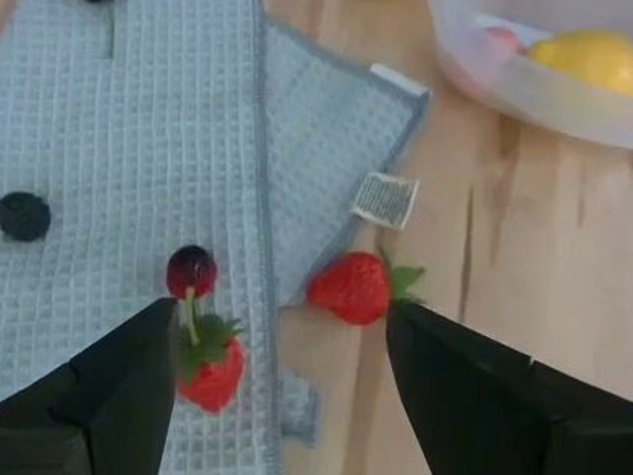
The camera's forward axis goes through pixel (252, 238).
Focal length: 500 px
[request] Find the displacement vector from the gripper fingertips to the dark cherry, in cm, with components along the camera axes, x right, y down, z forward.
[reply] -3.5, -0.4, 9.8
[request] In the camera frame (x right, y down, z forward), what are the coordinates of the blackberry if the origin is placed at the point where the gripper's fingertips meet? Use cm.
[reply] -11.0, -2.7, 10.8
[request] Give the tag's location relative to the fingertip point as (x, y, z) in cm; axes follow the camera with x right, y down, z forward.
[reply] 5.3, -3.6, 12.6
